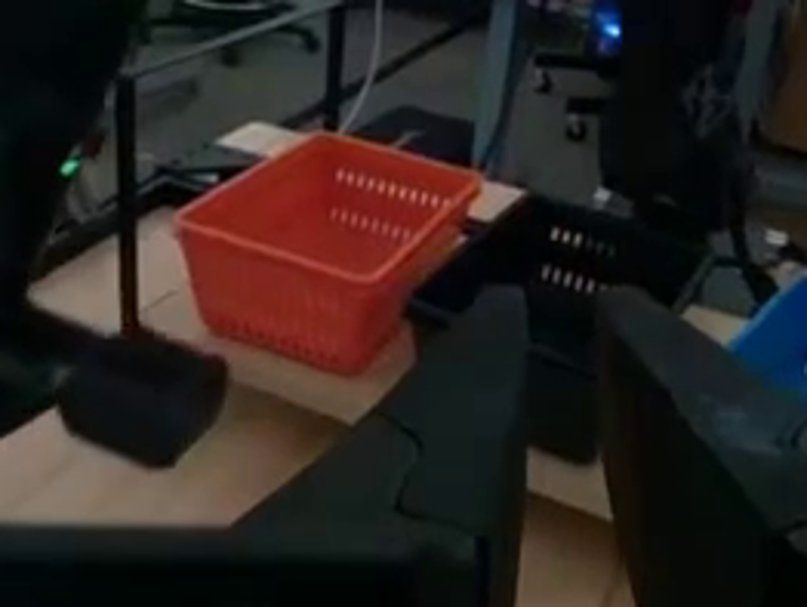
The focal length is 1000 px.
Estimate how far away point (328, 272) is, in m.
0.463
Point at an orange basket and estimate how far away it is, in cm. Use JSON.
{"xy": [361, 201], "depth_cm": 61.5}
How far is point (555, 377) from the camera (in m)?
0.440
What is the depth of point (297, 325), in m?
0.485
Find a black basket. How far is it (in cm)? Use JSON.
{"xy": [559, 248], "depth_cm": 58.6}
